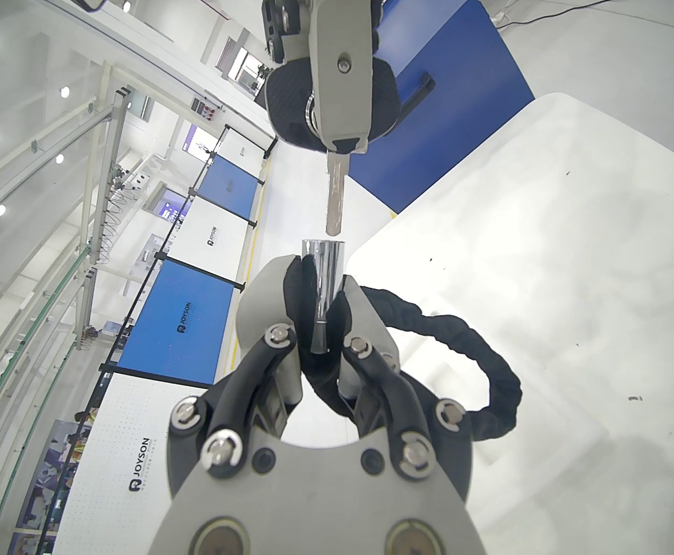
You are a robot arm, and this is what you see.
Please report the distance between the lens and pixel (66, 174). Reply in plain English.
The camera is separated from pixel (66, 174) by 3918 mm.
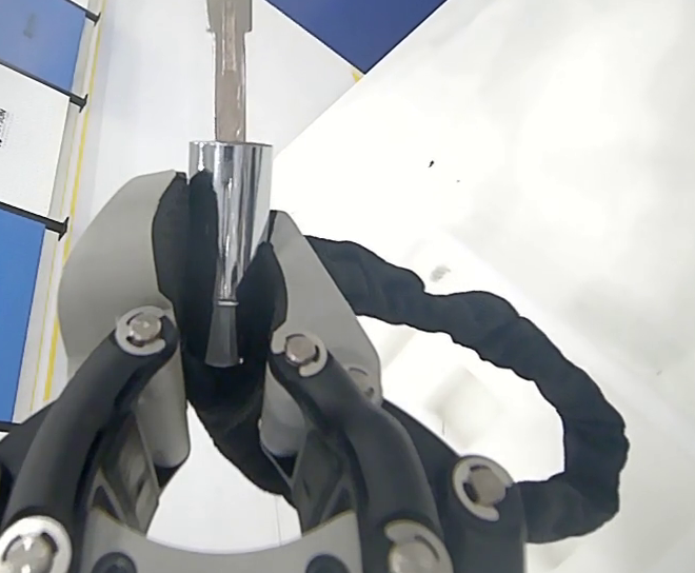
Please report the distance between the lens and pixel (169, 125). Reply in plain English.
The camera is separated from pixel (169, 125) by 2557 mm.
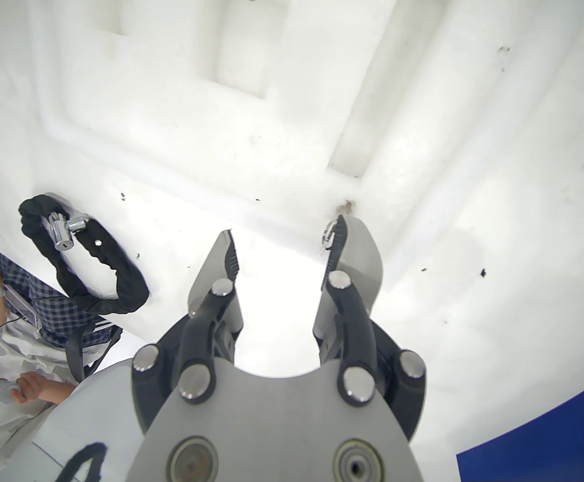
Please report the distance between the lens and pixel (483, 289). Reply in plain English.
The camera is separated from pixel (483, 289) by 161 mm.
